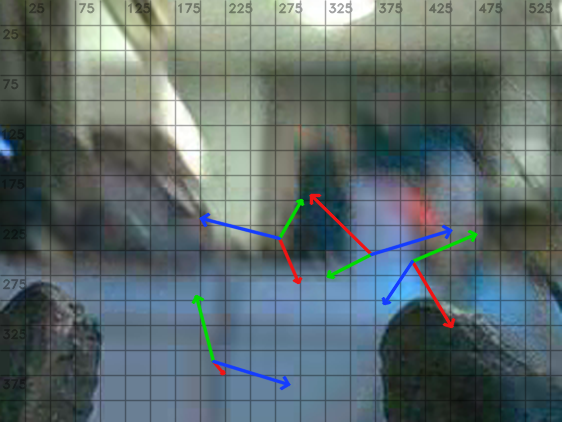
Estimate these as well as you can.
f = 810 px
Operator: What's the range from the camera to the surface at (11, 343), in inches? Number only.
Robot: 3.1
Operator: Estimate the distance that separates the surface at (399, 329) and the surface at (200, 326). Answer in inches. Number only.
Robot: 16.1
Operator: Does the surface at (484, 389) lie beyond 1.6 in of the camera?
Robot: Yes
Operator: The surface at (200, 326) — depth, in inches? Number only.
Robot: 19.6
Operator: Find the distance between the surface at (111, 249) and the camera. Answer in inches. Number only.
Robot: 18.3
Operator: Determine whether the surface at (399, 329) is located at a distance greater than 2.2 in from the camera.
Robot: Yes
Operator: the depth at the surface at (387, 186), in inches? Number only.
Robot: 22.3
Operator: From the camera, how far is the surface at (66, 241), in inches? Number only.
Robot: 18.3
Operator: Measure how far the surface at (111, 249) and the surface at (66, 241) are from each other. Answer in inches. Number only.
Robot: 1.1
